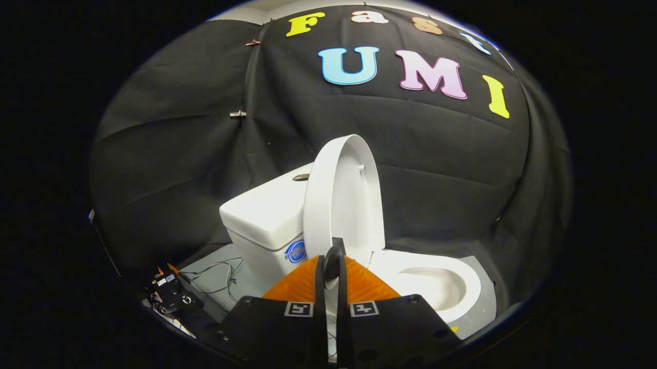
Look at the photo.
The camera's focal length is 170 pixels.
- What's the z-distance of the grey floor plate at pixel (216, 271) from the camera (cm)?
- 73.6 cm
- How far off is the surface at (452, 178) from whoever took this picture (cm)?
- 69.2 cm
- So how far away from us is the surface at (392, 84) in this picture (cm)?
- 60.7 cm
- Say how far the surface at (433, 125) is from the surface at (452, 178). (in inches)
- 12.4 in
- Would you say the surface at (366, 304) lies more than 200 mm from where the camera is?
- No
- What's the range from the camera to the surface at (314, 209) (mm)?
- 149 mm
